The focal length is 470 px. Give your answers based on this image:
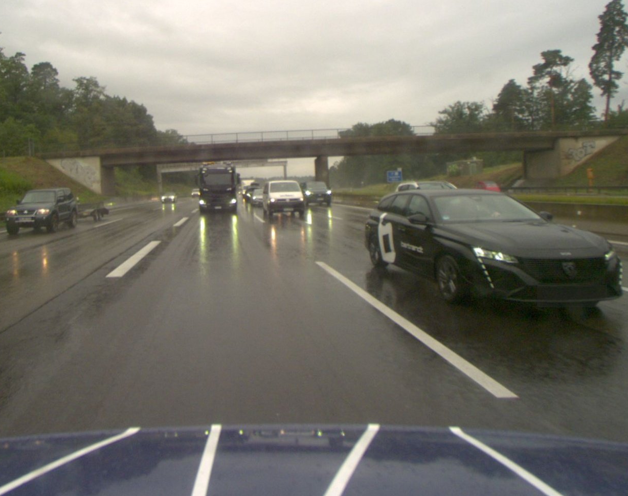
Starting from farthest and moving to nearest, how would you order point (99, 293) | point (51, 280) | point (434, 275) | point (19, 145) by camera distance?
point (19, 145), point (51, 280), point (99, 293), point (434, 275)

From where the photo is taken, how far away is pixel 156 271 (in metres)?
9.21

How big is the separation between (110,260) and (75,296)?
12.7ft

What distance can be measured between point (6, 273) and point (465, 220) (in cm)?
888

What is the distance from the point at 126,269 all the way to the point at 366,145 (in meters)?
44.4

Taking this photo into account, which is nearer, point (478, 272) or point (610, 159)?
point (478, 272)

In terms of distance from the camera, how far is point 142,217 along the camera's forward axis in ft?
87.3

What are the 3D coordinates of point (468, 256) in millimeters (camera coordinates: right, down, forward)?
(1878, 65, 6582)

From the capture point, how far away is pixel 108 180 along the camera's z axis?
4720 centimetres

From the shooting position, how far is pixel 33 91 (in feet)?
224

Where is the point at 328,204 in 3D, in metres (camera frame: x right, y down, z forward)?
(0.82, -3.66, 38.83)

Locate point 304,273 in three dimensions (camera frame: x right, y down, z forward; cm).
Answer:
(-27, 47, 920)

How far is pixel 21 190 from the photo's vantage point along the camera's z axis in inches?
1137

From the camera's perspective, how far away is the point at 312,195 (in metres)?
37.9

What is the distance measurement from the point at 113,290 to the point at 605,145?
190ft

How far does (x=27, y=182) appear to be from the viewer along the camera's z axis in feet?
97.9

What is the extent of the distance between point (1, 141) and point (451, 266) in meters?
67.9

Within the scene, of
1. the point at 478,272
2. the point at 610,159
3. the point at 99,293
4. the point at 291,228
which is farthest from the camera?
the point at 610,159

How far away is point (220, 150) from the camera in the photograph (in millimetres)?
48358

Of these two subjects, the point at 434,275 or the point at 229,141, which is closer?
the point at 434,275

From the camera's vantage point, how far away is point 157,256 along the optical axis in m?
11.1

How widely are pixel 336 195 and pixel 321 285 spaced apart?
36.2 meters

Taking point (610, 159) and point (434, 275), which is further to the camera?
point (610, 159)
